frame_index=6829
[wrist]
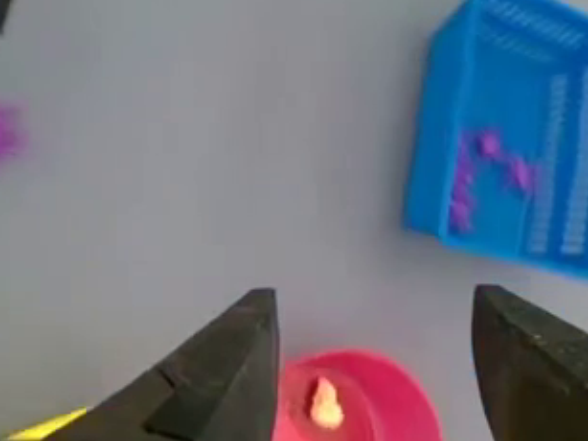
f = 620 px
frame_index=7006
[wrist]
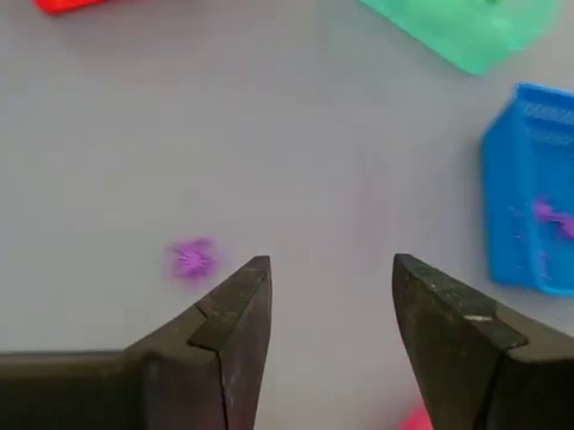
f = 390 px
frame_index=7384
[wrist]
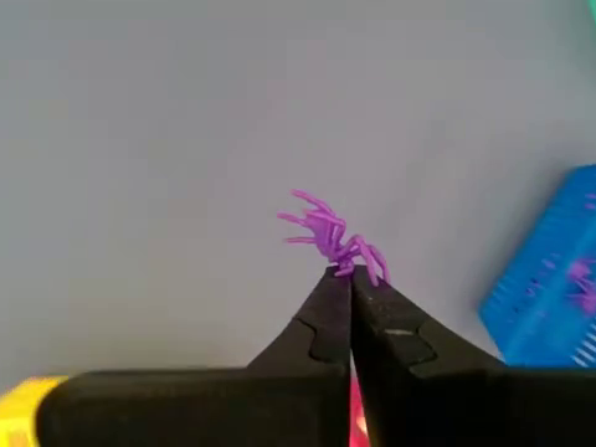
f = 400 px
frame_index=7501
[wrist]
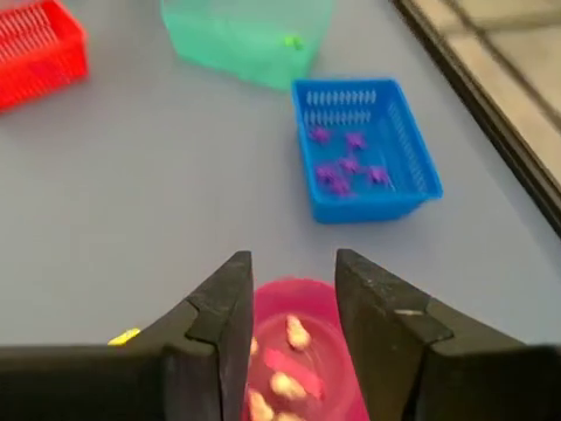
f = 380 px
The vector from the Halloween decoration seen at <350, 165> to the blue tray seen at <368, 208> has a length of 7.2 centimetres.
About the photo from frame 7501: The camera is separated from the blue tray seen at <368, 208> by 34.2 centimetres.
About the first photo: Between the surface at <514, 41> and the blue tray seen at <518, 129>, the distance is 5.5 centimetres.
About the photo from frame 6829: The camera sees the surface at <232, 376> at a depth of 7.2 centimetres.
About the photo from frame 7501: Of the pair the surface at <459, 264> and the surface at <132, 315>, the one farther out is the surface at <459, 264>.
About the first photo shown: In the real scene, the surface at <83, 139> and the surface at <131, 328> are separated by 9.3 centimetres, point to point.
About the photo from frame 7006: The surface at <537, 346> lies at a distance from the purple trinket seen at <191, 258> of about 21.6 centimetres.
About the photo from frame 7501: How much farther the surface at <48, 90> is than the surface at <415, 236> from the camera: 5.8 centimetres.
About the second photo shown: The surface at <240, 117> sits 29.2 centimetres from the camera.
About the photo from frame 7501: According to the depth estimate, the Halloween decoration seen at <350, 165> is 39.8 centimetres from the camera.
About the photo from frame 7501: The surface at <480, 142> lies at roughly 44.1 centimetres from the camera.
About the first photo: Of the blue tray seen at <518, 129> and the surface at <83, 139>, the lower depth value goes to the surface at <83, 139>.
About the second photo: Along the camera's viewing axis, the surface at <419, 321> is 8.8 centimetres out.
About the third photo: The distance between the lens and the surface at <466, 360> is 5.9 centimetres.
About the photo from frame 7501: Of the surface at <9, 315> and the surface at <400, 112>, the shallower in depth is the surface at <9, 315>.
